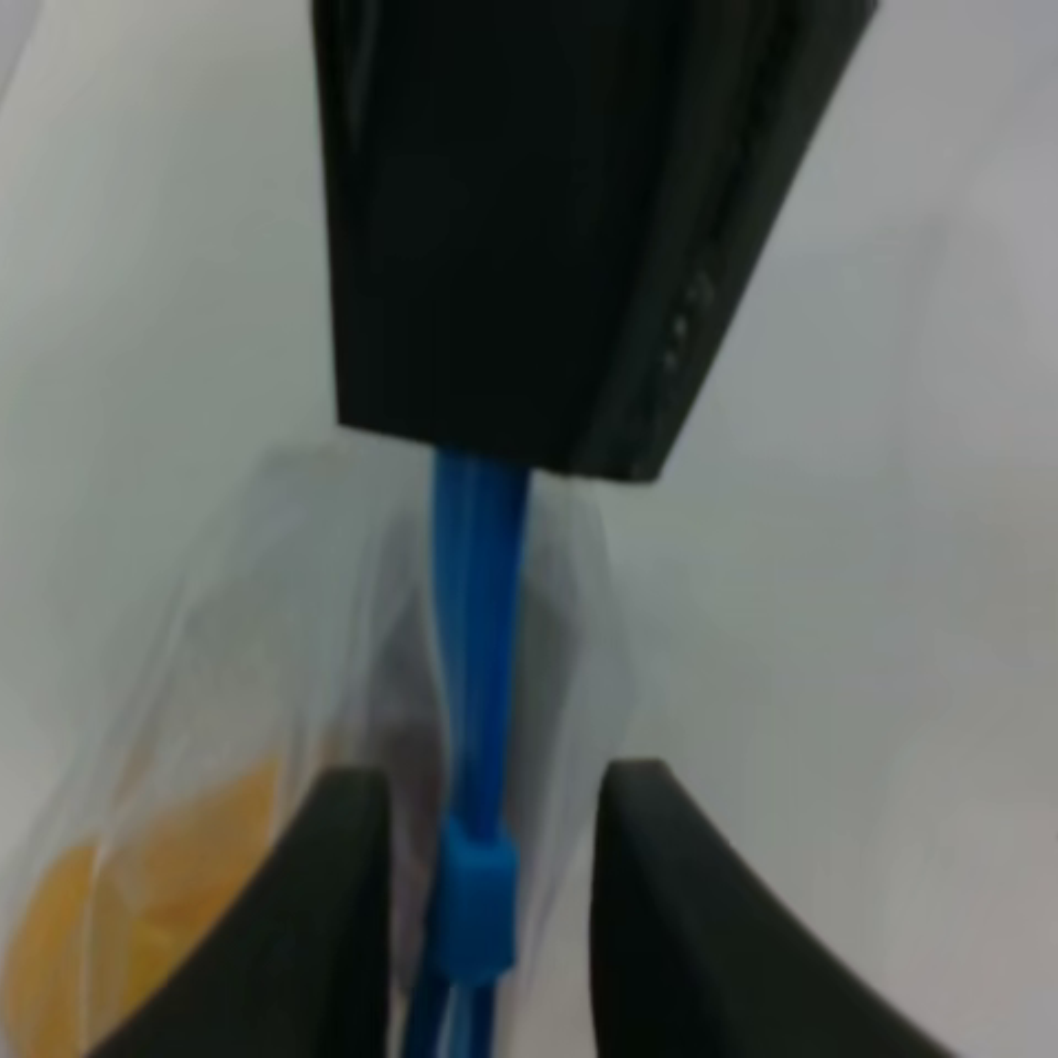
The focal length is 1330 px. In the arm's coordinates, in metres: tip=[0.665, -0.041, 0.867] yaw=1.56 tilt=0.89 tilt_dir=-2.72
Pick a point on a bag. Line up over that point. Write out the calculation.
Bag: at (289, 666)
Spot straight below the gripper: (855, 967)
Gap right in the picture ≈ -0.143 m
Gap up in the picture ≈ 0.082 m
Picture right, in the arm's axes = (cos(yaw), sin(yaw)) = (cos(1.56), sin(1.56)) = (0.011, 1.000)
Picture up, in the arm's axes = (-sin(yaw), cos(yaw)) = (-1.000, 0.011)
Move = gap right · picture right + gap up · picture up = -0.143 · (0.011, 1.000) + 0.082 · (-1.000, 0.011) = (-0.084, -0.142) m
Goal = tip + move = (0.665, -0.041) + (-0.084, -0.142) = (0.581, -0.183) m
Length of the move = √((-0.084)² + (-0.142)²) = 0.165 m
Lined up before the move (within 0.02 m)? 0.165 ≥ 0.02, so no
